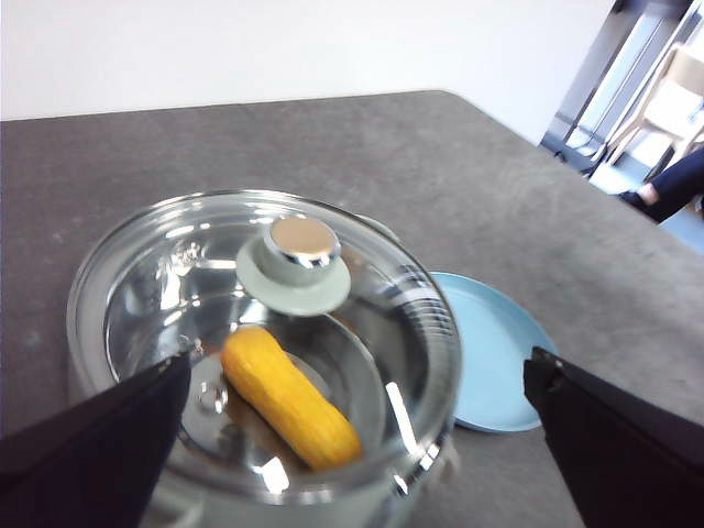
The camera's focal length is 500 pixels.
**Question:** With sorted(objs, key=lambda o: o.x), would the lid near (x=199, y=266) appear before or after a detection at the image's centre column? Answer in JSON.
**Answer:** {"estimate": "before"}

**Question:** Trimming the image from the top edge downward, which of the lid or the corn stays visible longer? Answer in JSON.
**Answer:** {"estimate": "the corn"}

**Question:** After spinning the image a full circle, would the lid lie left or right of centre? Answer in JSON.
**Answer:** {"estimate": "left"}

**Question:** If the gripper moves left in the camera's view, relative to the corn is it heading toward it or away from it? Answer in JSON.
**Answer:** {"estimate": "toward it"}

